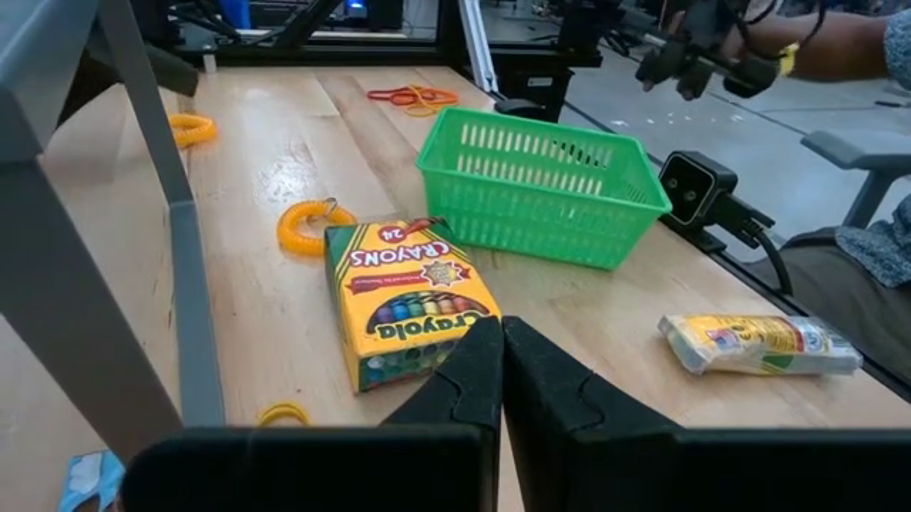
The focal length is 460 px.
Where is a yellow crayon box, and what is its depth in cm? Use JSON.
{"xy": [410, 300], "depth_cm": 22.2}
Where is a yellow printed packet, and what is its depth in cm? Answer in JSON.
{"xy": [762, 342], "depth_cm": 23.8}
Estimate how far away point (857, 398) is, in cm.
24.3
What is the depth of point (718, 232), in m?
0.353
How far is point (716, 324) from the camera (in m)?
0.244
